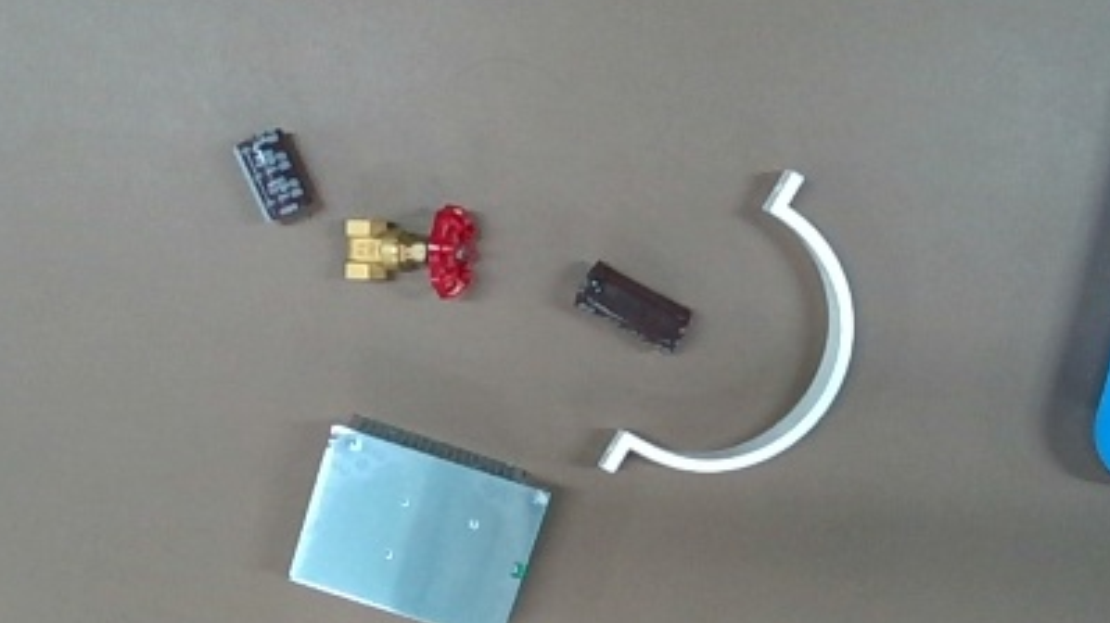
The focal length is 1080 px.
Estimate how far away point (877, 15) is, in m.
0.598
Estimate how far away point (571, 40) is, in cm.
60.9
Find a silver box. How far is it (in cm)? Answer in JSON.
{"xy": [421, 529], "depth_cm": 62.1}
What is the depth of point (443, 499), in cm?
61.7
